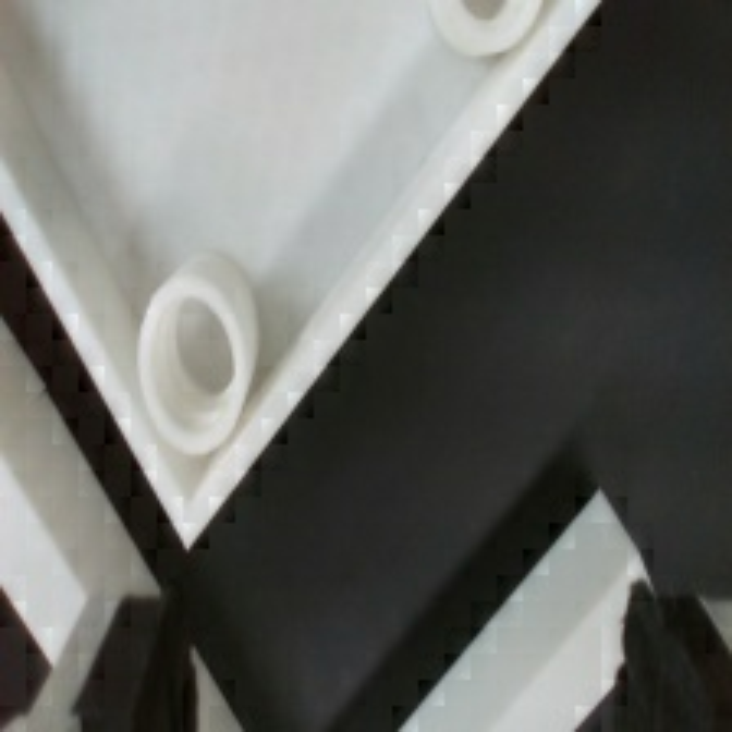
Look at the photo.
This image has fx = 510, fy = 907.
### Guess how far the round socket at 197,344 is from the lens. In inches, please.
Around 7.4 inches.

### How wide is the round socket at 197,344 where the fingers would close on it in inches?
It measures about 1.4 inches.

